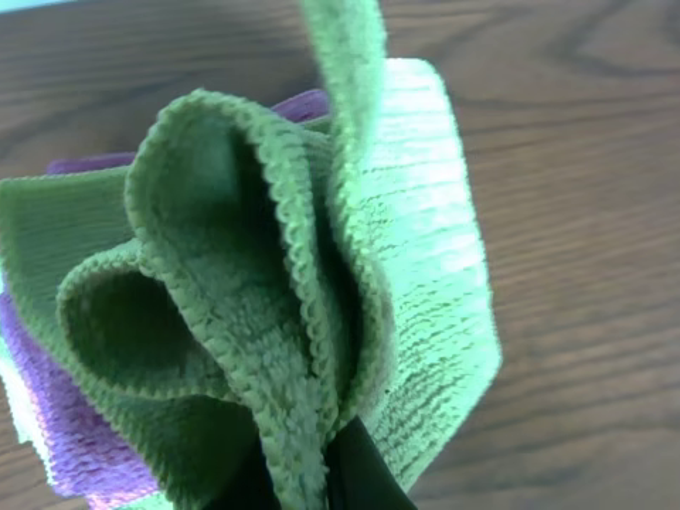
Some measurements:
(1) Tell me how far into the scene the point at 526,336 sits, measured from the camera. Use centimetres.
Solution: 27.7 cm
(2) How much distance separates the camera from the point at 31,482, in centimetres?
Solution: 21.1 cm
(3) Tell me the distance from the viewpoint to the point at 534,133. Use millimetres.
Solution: 309 mm
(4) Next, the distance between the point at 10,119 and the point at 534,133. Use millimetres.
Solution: 319 mm
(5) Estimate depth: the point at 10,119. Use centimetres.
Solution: 24.5 cm
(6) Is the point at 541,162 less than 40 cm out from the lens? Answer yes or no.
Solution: Yes
